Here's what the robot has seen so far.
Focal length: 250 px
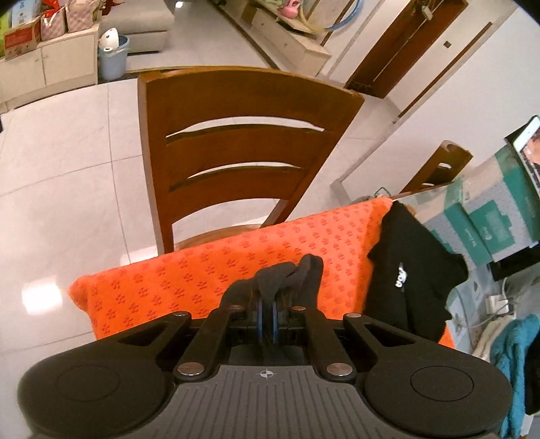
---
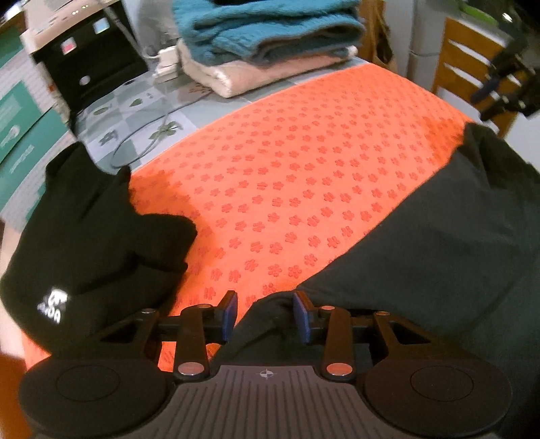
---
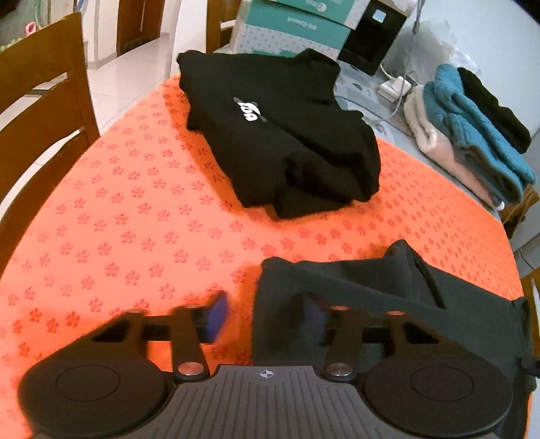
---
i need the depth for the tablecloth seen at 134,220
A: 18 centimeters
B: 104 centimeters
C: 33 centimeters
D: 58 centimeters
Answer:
A
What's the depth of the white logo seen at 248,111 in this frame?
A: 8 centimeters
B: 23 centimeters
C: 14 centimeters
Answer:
B
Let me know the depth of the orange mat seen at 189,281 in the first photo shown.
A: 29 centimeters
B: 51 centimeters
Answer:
A
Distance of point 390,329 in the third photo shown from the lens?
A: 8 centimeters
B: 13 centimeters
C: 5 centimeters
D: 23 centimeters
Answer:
A
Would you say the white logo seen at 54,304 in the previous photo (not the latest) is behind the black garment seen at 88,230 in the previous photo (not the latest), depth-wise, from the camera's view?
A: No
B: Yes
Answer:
A
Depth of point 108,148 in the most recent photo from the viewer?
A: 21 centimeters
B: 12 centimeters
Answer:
A
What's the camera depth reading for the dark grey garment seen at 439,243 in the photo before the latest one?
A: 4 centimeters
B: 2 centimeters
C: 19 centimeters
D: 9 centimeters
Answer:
C
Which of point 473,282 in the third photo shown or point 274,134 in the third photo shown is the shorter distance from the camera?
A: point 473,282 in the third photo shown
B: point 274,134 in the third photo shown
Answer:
B
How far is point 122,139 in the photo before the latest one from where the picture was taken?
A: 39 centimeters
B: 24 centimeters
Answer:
A
